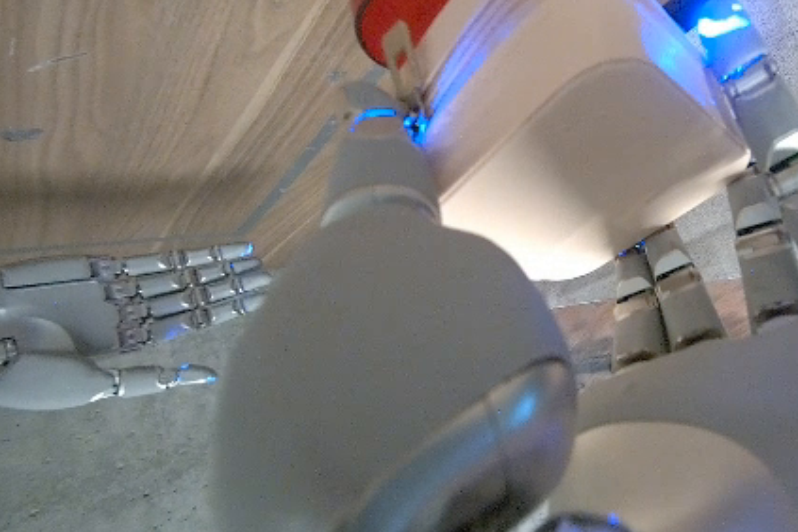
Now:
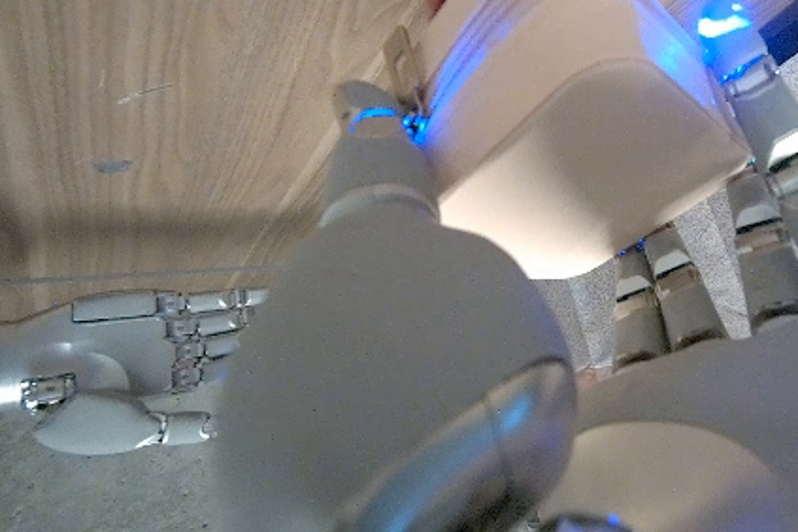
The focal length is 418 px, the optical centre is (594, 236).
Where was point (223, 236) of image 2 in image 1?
[142, 205]
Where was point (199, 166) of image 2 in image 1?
[115, 134]
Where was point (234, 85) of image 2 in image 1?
[154, 54]
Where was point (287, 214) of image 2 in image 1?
[211, 182]
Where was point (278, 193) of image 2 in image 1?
[201, 160]
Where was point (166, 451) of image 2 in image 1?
[94, 428]
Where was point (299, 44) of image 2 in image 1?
[220, 15]
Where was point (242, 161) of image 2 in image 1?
[163, 128]
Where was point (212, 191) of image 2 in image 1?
[130, 159]
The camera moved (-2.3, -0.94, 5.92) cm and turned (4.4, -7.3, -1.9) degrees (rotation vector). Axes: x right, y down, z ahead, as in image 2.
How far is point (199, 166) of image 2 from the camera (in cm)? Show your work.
In image 1: (115, 134)
Lens distortion: small, but non-square pixels can throw off triangulation
Estimated depth ≈ 37.0 cm
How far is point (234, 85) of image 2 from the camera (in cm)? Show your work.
In image 1: (154, 54)
Lens distortion: small, but non-square pixels can throw off triangulation
Estimated depth ≈ 30.2 cm
